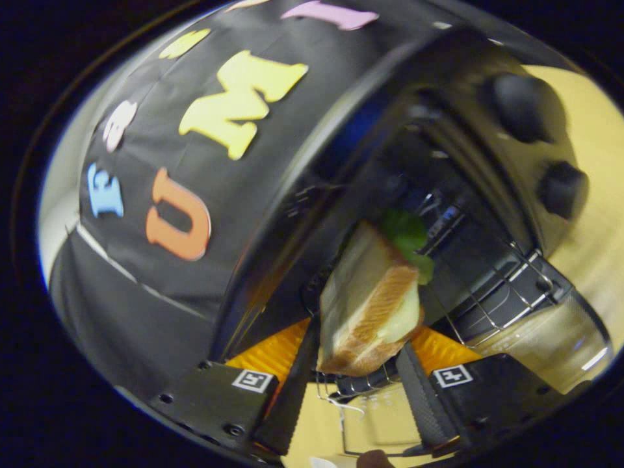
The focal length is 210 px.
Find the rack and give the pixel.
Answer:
[502,292]

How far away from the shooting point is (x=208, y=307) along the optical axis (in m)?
0.72

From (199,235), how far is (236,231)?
147mm

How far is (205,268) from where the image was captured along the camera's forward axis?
66.4cm

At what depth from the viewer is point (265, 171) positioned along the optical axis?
0.55m

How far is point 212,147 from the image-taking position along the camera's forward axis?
53.3 cm

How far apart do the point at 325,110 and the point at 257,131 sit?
20.0 cm

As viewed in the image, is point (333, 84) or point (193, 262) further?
point (193, 262)

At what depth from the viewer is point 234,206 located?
1.945ft

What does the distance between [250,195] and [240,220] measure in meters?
0.09

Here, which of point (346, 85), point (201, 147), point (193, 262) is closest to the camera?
point (346, 85)

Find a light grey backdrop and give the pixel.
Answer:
(56, 214)

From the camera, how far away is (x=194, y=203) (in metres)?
0.59

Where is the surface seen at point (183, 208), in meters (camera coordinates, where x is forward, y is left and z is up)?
(0.600, 0.439, 0.096)

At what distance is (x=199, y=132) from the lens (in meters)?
0.52

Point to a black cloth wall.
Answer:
[144, 305]

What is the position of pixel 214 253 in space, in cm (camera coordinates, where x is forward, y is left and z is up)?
(64.7, 33.3, -7.3)

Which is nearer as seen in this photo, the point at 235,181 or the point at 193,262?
the point at 235,181

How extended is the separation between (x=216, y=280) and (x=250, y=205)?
0.34m

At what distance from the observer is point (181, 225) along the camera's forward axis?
2.032 feet
